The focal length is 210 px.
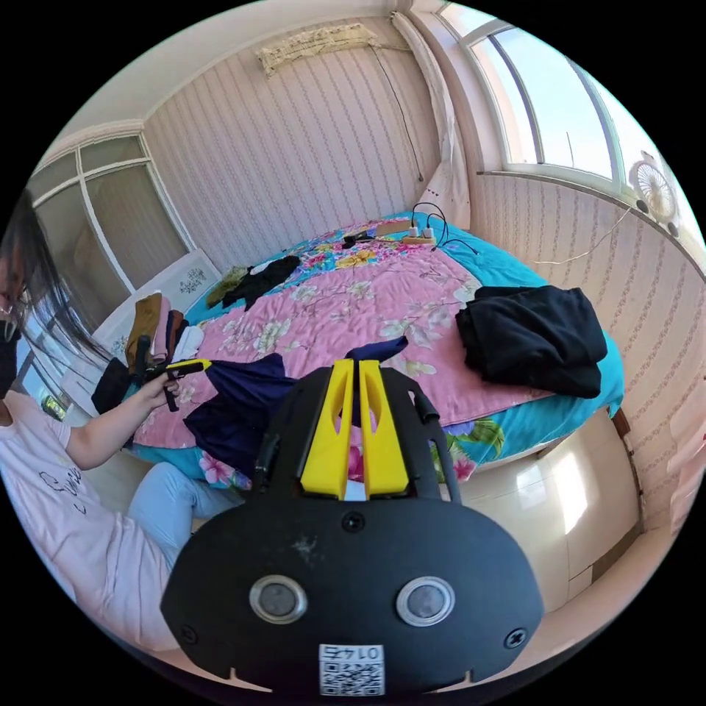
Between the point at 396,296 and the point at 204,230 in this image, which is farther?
the point at 204,230

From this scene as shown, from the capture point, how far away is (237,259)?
6.266ft

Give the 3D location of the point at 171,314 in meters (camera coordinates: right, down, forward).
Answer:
(-0.862, -0.221, 0.764)

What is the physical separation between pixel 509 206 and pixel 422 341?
1.464 meters

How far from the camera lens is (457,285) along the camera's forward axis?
58.4cm

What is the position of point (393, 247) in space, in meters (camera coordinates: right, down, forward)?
(0.234, -0.606, 1.006)

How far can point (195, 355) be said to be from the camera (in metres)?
0.861

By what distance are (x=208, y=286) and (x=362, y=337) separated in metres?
2.076

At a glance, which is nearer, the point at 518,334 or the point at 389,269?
the point at 518,334

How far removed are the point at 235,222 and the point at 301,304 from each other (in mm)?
1699

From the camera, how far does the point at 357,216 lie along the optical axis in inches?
65.97

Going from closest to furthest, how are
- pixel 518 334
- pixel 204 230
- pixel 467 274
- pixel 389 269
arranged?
pixel 518 334 → pixel 467 274 → pixel 389 269 → pixel 204 230

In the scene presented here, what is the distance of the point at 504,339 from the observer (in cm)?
31.5

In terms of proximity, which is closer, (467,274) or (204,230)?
(467,274)

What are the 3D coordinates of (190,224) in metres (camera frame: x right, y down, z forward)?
(-1.708, -1.444, 1.521)

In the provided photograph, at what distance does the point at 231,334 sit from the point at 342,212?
61.28 inches

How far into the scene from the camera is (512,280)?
0.515 metres

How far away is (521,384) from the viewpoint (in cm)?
30.2

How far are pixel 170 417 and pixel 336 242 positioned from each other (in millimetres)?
1465

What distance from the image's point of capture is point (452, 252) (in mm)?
766

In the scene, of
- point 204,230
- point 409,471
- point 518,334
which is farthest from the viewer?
point 204,230

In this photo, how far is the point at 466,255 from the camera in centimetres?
70.9

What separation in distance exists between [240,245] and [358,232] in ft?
4.216
